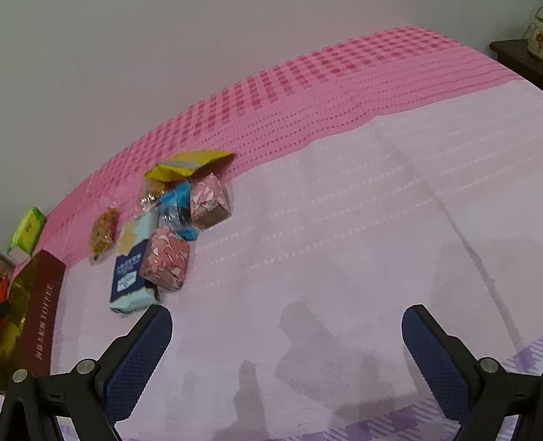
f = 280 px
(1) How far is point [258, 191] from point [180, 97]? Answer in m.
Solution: My estimate is 0.358 m.
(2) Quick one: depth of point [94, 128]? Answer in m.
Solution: The camera is 0.494 m from point [94, 128].
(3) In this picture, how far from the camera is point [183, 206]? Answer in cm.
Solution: Roughly 26.3 cm from the viewpoint.
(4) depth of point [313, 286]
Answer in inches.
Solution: 7.1 in, roughly.
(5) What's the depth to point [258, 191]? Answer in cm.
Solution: Around 26.0 cm.
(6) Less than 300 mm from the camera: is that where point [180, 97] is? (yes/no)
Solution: no
